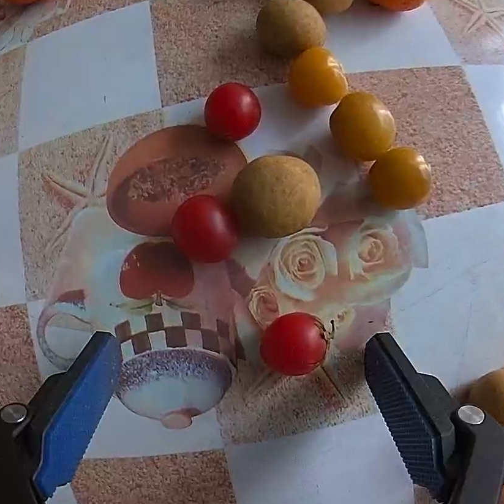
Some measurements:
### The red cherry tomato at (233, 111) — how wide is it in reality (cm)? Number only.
1.9

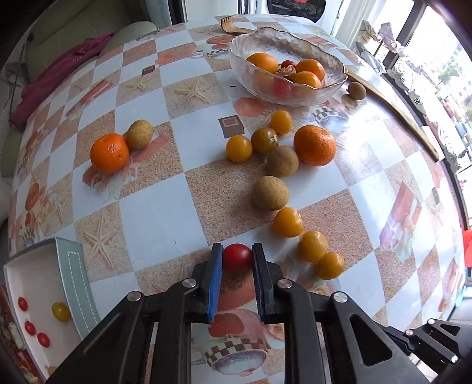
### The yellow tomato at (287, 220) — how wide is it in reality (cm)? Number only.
2.0

